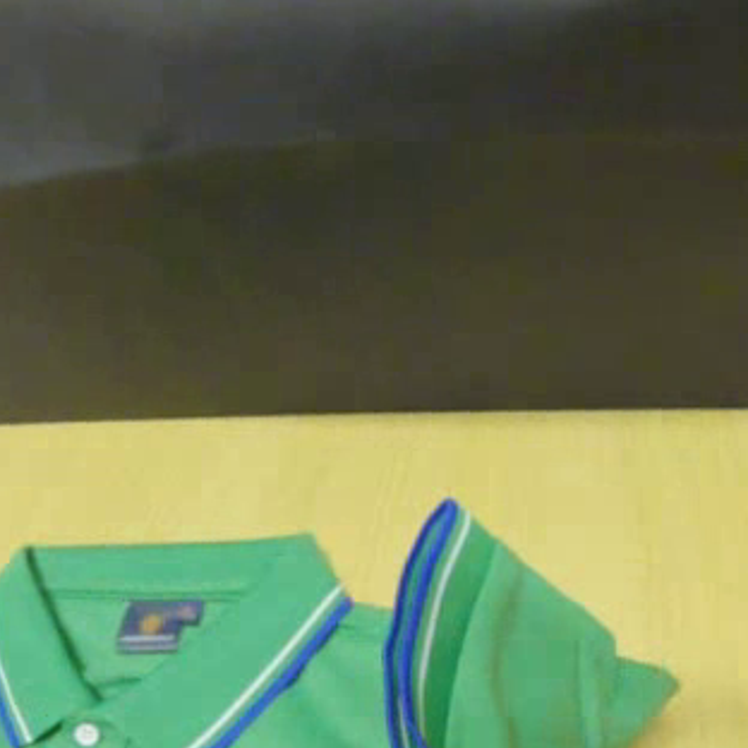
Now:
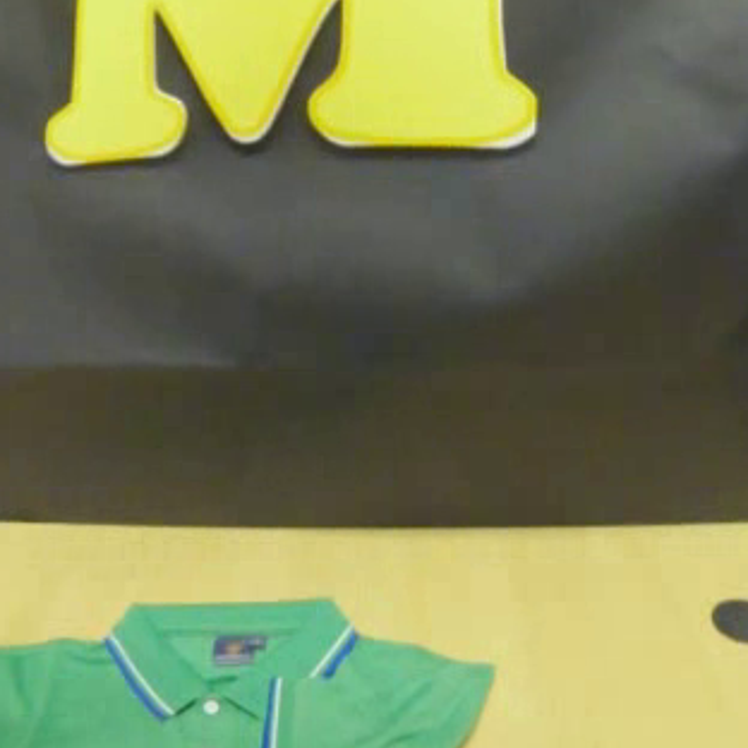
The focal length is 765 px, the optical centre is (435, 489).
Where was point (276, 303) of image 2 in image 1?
[194, 58]
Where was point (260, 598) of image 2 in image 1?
[208, 534]
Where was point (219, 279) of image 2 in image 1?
[106, 39]
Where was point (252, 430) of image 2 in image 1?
[194, 269]
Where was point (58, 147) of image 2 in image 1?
out of view
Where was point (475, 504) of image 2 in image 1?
[567, 377]
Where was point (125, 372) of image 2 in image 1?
[5, 205]
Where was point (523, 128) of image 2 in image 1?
out of view
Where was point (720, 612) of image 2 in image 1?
out of view
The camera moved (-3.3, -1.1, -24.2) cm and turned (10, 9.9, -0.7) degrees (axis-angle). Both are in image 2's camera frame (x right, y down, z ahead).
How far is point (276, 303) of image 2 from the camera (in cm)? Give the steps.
Match in image 1: (194, 58)
Lens distortion: too large to triangulate
Estimated depth ≈ 51.1 cm
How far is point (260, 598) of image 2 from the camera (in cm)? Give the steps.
Match in image 1: (208, 534)
Lens distortion: too large to triangulate
Estimated depth ≈ 56.5 cm
